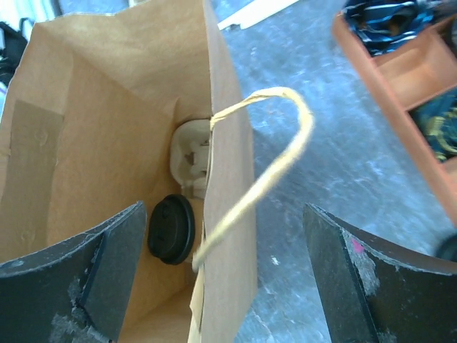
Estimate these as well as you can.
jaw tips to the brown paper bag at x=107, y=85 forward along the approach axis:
6.1 inches.
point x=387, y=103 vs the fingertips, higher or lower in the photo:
Higher.
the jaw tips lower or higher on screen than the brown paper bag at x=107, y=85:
Lower.
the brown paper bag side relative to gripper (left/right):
Left.
